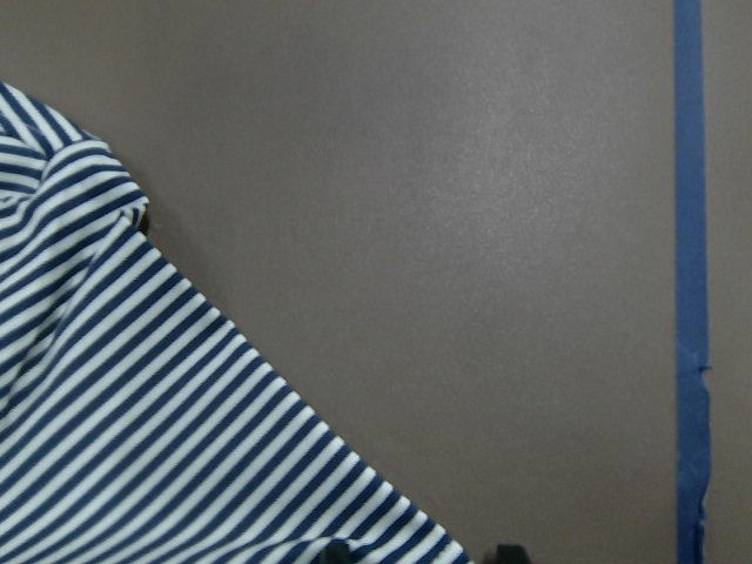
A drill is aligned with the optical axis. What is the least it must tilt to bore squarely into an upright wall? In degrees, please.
approximately 75 deg
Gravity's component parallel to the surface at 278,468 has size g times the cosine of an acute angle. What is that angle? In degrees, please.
approximately 88 deg
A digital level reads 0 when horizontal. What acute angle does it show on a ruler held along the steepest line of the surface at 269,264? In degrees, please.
approximately 0 deg
